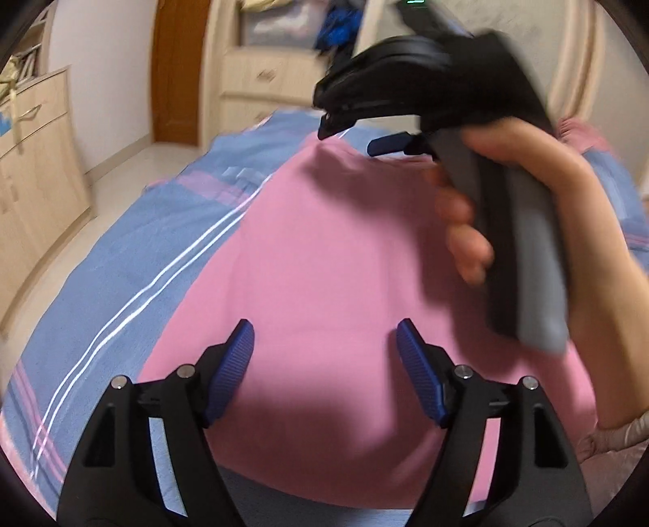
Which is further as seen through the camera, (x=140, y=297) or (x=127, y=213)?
(x=127, y=213)

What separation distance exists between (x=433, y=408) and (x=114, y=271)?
256 mm

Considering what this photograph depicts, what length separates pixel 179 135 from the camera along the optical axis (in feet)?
4.655

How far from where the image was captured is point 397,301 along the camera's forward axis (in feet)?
0.438

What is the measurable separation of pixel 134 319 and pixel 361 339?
0.165 metres

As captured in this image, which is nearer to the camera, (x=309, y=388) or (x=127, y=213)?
(x=309, y=388)

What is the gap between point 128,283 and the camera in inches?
6.54

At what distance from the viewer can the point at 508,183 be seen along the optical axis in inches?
2.80

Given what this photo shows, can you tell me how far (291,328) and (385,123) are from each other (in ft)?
2.897

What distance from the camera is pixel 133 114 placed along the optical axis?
1.146m

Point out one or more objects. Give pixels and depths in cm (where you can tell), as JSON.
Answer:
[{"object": "large pink garment", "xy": [325, 251]}, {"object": "brown wooden door", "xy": [177, 69], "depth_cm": 107.3}]

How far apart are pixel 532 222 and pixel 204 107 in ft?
3.628

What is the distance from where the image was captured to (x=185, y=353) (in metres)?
0.112

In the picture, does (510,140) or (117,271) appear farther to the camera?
(117,271)

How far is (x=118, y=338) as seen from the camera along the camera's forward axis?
129 millimetres

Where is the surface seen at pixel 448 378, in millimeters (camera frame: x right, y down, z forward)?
(41, 40, 69)

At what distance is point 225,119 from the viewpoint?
92.5cm

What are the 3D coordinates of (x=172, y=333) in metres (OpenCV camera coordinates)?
(-0.087, 0.044, 0.119)
